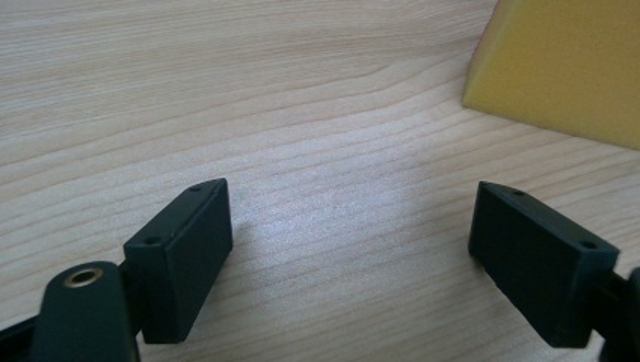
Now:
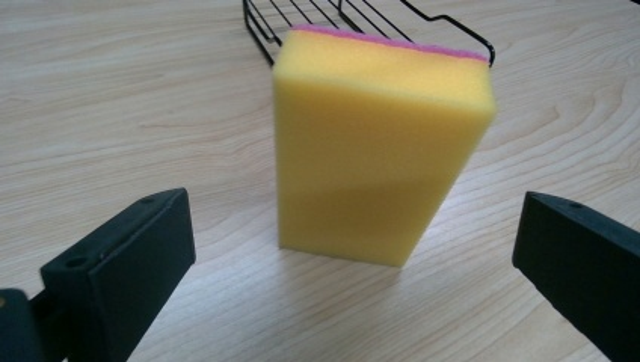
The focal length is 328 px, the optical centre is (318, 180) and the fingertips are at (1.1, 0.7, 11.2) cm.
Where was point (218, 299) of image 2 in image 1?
[388, 155]
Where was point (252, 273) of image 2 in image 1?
[430, 132]
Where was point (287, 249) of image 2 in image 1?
[474, 110]
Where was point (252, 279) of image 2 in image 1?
[430, 139]
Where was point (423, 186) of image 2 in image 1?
out of view
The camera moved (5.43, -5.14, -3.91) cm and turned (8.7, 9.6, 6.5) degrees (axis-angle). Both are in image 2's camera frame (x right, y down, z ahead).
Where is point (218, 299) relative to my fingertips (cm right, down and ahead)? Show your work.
Match in image 1: (388, 155)
Lens distortion: small
Without the rotation = (388, 155) rotated by (-8.7, -9.6, -6.5) degrees = (332, 200)
Shift in x = 332 − 218 = 114 px
Pixels from centre = 332 − 318 = 14 px
Depth = (focal length × move right − pixels from centre × move ahead) ÷ shift = (328 × 5.43 − 14 × (-3.91)) ÷ 114 = (1781.04 − (-54.74)) ÷ 114 = 1835.78 ÷ 114 = 16.1 cm
Right of the camera = (x − centre x) × depth ÷ focal length = (218 − 318) × 16.1 ÷ 328 = -4.9 cm
Down from the camera = (y − centre y) × depth ÷ focal length = (299 − 180) × 16.1 ÷ 328 = 5.8 cm
Offset = (right, down, depth) − fingertips = (-4.9, 5.8, 16.1) − (1.1, 0.7, 11.2) = (-6.0, 5.1, 4.9) cm
Between the fingers? no
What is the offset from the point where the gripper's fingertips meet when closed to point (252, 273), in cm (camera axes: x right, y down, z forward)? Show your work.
Match in image 1: (430, 132)
Lens distortion: small
Without the rotation = (430, 132) rotated by (-8.7, -9.6, -6.5) degrees = (367, 174)
Shift in x = 367 − 252 = 115 px
Pixels from centre = 367 − 318 = 49 px
Depth = (focal length × move right − pixels from centre × move ahead) ÷ shift = (328 × 5.43 − 49 × (-3.91)) ÷ 115 = (1781.04 − (-191.59)) ÷ 115 = 1972.63 ÷ 115 = 17.2 cm
Right of the camera = (x − centre x) × depth ÷ focal length = (252 − 318) × 17.2 ÷ 328 = -3.5 cm
Down from the camera = (y − centre y) × depth ÷ focal length = (273 − 180) × 17.2 ÷ 328 = 4.9 cm
Offset = (right, down, depth) − fingertips = (-3.5, 4.9, 17.2) − (1.1, 0.7, 11.2) = (-4.6, 4.2, 6.0) cm
Between the fingers? no
